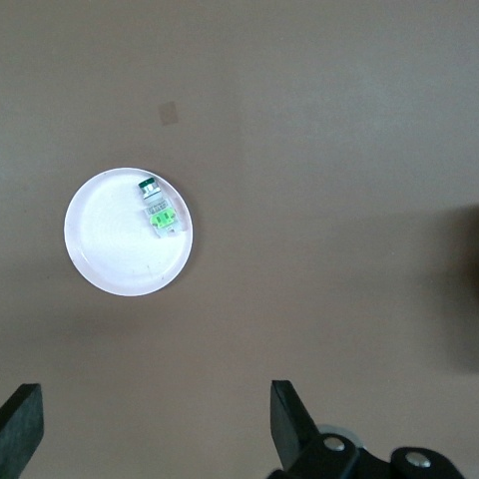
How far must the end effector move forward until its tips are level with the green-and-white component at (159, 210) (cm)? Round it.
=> 38 centimeters more.
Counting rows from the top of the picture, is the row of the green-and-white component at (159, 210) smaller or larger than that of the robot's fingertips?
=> The row number is smaller for the green-and-white component at (159, 210).
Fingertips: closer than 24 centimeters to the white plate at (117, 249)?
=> no
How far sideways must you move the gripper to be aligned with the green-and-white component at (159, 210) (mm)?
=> Probably 24 millimeters to the left.
